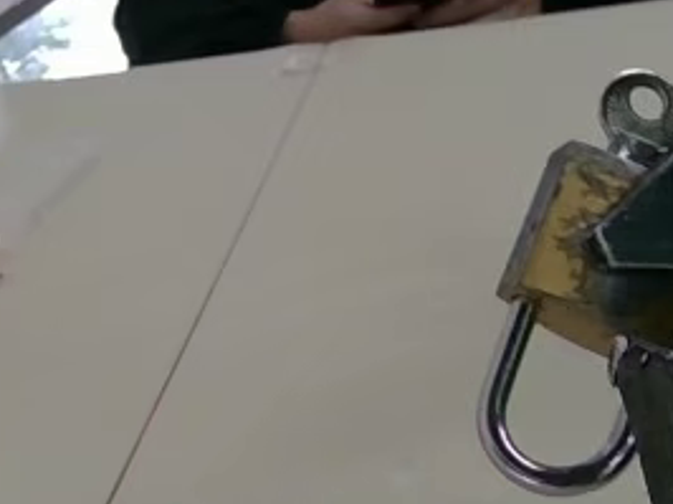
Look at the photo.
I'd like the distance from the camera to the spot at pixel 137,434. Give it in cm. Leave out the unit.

36.7

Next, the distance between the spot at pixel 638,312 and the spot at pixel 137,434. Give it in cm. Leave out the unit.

27.2

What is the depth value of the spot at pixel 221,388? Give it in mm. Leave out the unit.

388

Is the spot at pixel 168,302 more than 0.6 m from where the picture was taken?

no

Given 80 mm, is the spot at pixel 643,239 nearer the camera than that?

no

